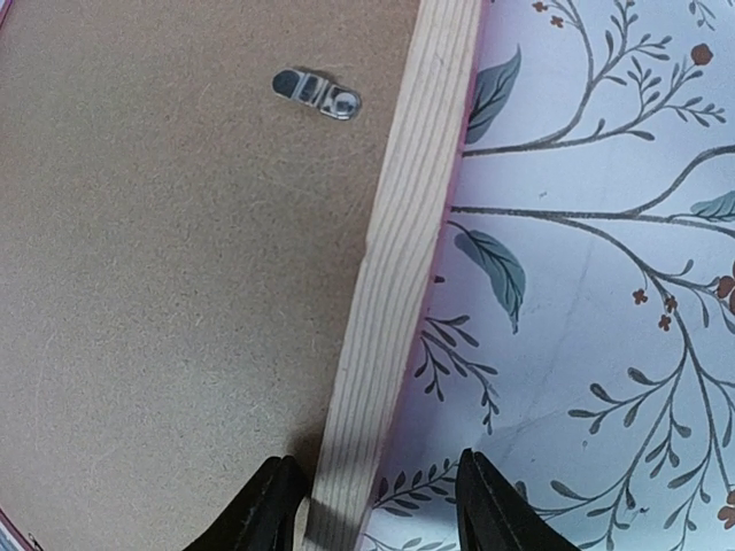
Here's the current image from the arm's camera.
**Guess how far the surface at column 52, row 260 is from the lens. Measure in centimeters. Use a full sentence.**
The camera sees the surface at column 52, row 260 at a depth of 11.9 cm.

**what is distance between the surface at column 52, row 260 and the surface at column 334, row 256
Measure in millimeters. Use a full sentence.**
From the surface at column 52, row 260 to the surface at column 334, row 256 it is 118 mm.

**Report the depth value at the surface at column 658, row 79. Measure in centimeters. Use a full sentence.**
The camera sees the surface at column 658, row 79 at a depth of 7.9 cm.

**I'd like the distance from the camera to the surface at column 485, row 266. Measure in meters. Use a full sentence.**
The depth of the surface at column 485, row 266 is 0.094 m.

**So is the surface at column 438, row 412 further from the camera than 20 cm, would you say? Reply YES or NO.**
NO.

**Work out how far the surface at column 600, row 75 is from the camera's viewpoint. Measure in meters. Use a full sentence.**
The surface at column 600, row 75 has a depth from the camera of 0.084 m.

